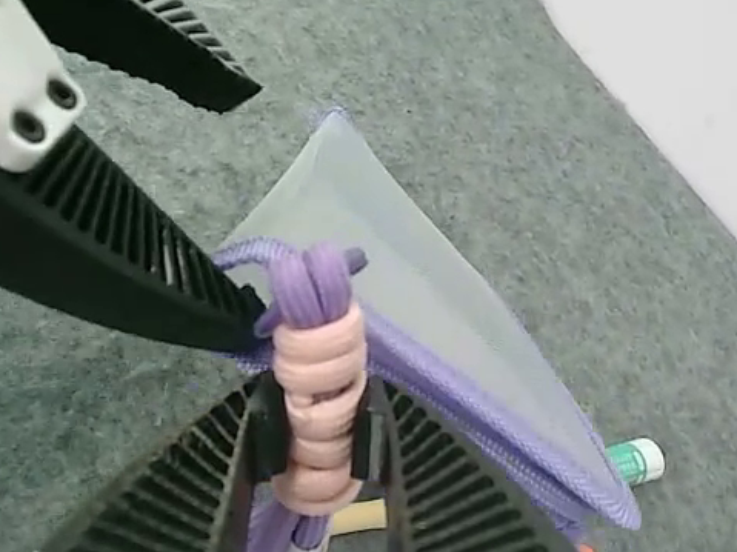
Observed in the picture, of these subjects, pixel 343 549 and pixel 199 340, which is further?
pixel 343 549

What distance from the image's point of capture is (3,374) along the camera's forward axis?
0.257 meters

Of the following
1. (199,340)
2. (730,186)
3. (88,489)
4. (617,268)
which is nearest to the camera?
(199,340)

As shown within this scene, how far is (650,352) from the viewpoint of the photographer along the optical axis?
1.297ft

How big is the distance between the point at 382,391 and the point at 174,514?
0.045m

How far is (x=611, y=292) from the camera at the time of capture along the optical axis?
40.8 cm

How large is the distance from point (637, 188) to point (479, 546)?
430 mm

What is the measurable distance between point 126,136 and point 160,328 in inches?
8.87

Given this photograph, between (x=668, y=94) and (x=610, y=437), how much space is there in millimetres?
270

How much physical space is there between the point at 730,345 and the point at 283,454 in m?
0.384

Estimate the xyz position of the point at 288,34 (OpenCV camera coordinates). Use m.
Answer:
(-0.048, -0.144, 0.411)

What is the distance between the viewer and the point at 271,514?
13.9 centimetres

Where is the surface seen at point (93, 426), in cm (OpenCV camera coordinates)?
(-10.2, 5.6, 26.0)

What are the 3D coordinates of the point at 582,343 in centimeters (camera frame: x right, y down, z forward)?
(11.7, 3.7, 37.8)

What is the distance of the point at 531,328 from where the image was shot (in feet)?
1.213

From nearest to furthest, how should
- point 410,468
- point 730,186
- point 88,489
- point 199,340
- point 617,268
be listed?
point 410,468 < point 199,340 < point 88,489 < point 617,268 < point 730,186

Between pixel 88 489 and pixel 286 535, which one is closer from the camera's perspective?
pixel 286 535

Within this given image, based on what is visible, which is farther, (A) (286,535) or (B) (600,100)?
(B) (600,100)

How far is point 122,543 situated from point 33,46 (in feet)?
0.250

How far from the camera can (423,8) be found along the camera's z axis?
0.480m

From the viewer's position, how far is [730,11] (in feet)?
1.463

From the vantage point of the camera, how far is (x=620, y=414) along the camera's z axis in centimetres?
36.3

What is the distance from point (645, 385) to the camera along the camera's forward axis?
38.1 centimetres
